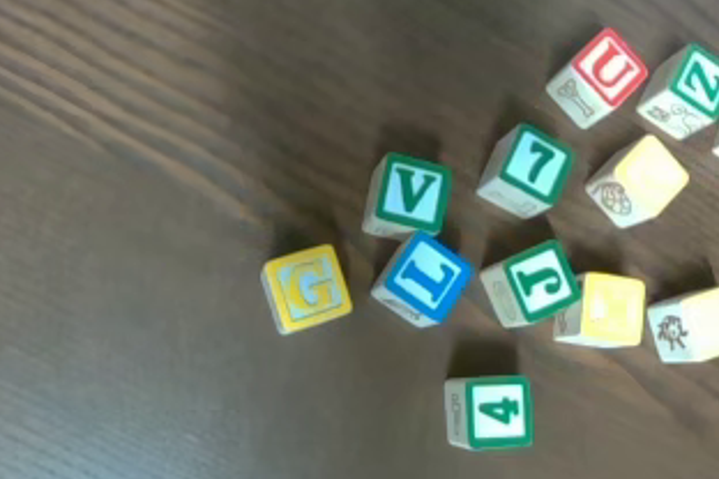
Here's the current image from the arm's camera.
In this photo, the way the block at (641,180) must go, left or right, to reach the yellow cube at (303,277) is left.
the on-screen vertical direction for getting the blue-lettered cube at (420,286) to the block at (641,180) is up
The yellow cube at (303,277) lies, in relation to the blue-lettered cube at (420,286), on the left side of it in the image.
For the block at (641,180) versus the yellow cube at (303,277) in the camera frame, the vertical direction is up.
